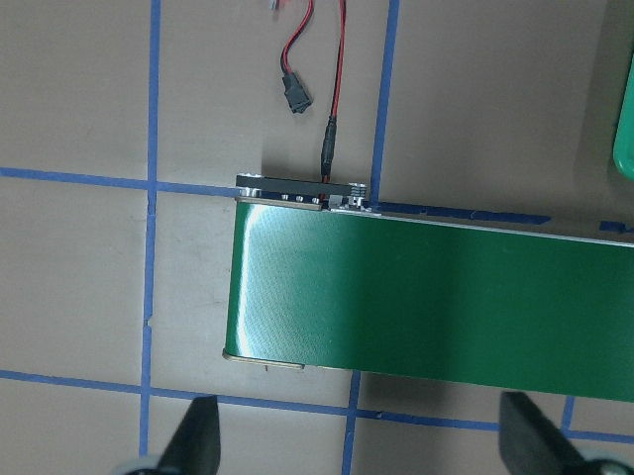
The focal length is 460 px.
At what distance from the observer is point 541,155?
18.54 inches

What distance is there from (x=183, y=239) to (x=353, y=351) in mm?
220

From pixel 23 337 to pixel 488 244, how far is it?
52.2cm

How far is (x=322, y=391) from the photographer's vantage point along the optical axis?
1.715ft

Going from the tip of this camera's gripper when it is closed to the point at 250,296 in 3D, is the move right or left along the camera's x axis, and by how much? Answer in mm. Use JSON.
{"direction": "left", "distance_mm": 78}

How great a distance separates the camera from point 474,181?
478mm

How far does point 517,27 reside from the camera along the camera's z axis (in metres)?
0.45

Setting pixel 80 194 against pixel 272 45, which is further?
pixel 80 194

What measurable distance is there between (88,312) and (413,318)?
1.191 ft

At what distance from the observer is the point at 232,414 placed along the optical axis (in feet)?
1.75

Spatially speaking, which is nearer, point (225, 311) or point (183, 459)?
point (183, 459)

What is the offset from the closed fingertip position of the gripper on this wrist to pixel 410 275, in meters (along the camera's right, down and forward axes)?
(0.071, -0.024, 0.264)

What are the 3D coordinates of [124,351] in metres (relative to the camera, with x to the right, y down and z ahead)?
(-0.225, 0.129, 0.528)

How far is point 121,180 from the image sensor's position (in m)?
0.50

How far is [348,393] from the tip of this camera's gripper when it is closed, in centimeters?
38.0

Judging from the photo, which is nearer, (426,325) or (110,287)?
(426,325)

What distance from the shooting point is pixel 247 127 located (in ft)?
1.58

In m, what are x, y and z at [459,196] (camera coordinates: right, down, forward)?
(0.146, -0.045, 0.481)

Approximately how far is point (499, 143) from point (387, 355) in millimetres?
243

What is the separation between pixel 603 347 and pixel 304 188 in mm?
316

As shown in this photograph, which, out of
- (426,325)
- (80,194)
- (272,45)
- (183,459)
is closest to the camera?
(183,459)

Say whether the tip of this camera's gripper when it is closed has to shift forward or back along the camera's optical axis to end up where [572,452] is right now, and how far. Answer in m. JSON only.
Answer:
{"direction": "back", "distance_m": 0.049}

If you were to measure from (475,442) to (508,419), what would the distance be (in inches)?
17.40

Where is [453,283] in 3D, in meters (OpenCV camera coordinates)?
(0.123, 0.041, 0.423)

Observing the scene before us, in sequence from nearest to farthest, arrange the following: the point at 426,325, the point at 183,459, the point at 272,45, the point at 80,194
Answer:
the point at 183,459 → the point at 426,325 → the point at 272,45 → the point at 80,194

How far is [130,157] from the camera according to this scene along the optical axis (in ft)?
1.62

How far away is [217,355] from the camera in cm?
52.3
